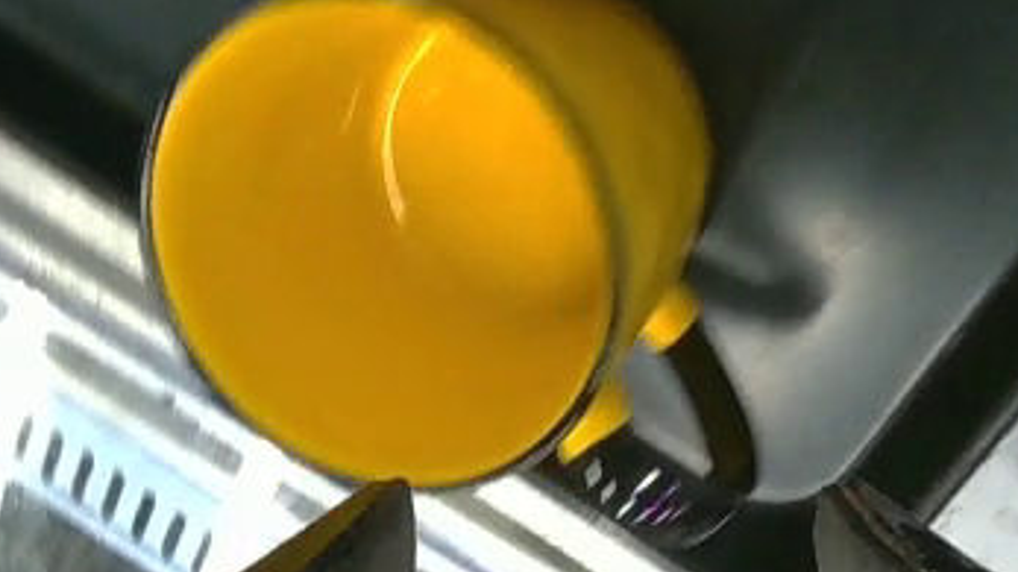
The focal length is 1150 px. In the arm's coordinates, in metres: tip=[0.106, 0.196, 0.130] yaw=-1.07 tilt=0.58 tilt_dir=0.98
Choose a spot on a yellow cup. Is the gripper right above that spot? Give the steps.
Yellow cup: pixel (409, 215)
Where the gripper would land: (778, 254)
Gap right in the picture ≈ -0.083 m
Gap up in the picture ≈ 0.008 m
Picture right, in the arm's axes = (cos(yaw), sin(yaw)) = (cos(-1.07), sin(-1.07)) = (0.480, -0.877)
Picture up, in the arm's axes = (-sin(yaw), cos(yaw)) = (0.877, 0.480)
Move = gap right × picture right + gap up × picture up = -0.083 × (0.480, -0.877) + 0.008 × (0.877, 0.480) = (-0.033, 0.077) m
Goal = tip + move = (0.106, 0.196) + (-0.033, 0.077) = (0.073, 0.273) m
Distance to move = √((-0.033)² + 0.077²) = 0.084 m
Lined up (within 0.02 m)? 0.084 ≥ 0.02, so no
